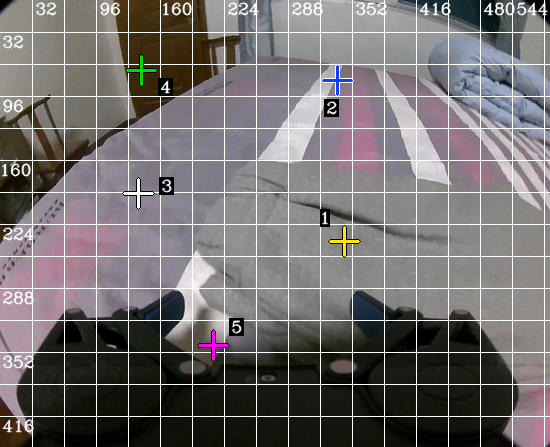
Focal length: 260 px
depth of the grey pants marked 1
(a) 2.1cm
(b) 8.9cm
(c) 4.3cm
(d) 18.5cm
d
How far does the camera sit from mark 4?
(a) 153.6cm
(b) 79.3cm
a
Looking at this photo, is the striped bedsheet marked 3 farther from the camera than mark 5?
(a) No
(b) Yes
b
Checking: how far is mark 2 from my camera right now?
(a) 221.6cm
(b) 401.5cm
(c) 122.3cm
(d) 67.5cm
d
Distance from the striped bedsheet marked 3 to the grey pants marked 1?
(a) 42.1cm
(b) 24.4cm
b
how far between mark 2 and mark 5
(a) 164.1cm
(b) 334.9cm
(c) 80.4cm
c
